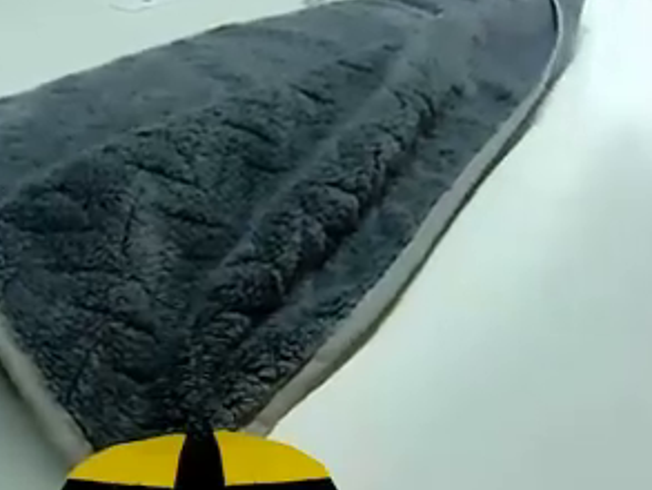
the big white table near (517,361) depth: 16 centimeters
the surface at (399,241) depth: 18 centimeters
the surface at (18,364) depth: 12 centimeters
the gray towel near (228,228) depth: 17 centimeters
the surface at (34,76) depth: 29 centimeters
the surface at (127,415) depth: 12 centimeters
